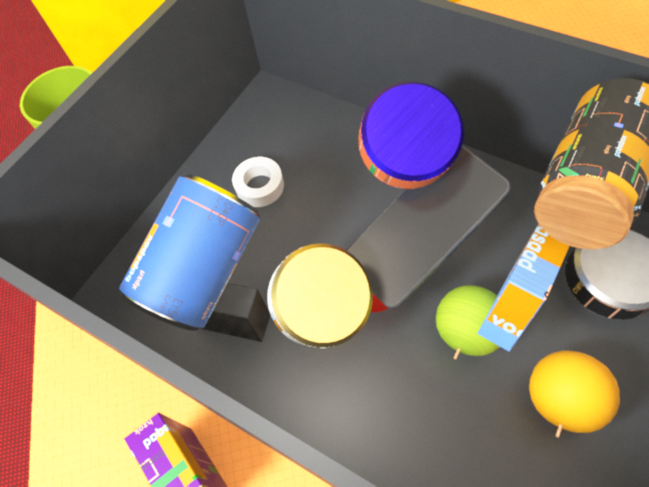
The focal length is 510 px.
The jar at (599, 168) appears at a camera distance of 14 inches.
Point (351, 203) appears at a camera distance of 22 inches.
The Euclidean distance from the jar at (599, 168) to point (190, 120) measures 17 inches.
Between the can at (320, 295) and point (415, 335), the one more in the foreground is the can at (320, 295).
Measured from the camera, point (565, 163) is 15 inches away.
